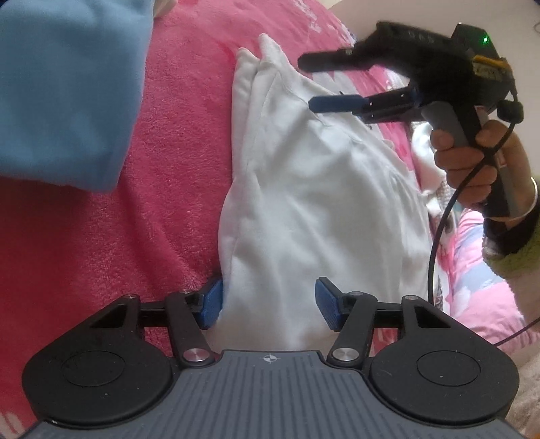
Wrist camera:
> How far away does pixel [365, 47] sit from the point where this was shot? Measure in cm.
Approx. 12.7 centimetres.
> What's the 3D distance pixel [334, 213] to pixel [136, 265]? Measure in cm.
Approx. 16.5 centimetres.
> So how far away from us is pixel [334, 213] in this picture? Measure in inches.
Approx. 8.5 inches.
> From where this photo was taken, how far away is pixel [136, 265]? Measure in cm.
Approx. 10.9 centimetres.
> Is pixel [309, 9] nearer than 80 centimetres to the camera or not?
Yes.
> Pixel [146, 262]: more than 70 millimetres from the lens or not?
Yes.
